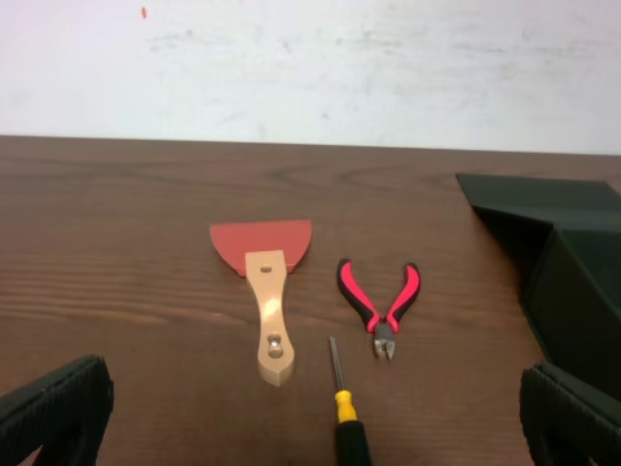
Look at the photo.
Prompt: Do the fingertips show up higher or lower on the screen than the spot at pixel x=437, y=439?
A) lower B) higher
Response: B)

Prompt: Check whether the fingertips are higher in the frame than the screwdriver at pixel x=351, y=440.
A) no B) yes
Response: B)

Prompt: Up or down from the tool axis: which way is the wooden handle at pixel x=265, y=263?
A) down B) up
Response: A)

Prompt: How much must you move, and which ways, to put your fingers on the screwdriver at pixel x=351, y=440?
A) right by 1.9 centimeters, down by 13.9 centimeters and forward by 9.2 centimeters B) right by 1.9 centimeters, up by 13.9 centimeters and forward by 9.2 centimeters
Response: A)

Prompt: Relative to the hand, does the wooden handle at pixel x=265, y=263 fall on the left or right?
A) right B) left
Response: B)

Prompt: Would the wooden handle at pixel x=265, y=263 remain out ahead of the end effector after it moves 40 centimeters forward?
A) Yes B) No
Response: B)

